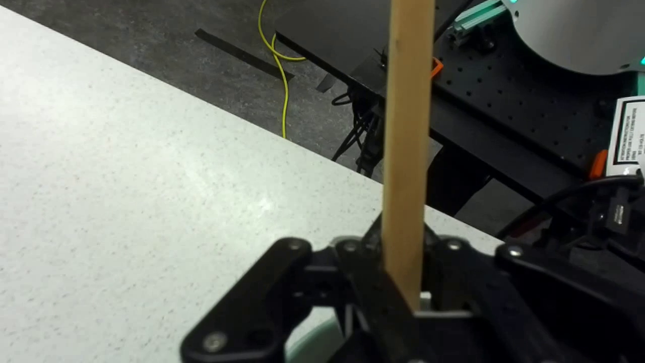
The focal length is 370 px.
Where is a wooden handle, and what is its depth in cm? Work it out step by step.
Pixel: (401, 152)
Endpoints: (385, 153), (427, 155)
Size in the image = √((427 - 385)² + (155 - 153)²) = 42 px
True size ≈ 1.5 cm
Depth = focal length × true size / size in the image = 370 × 1.5 / 42 = 13.2 cm
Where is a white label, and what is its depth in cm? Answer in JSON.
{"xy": [626, 150], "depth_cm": 33.7}
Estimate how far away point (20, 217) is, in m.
0.27
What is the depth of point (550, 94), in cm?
41.3
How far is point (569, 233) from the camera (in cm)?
37.1
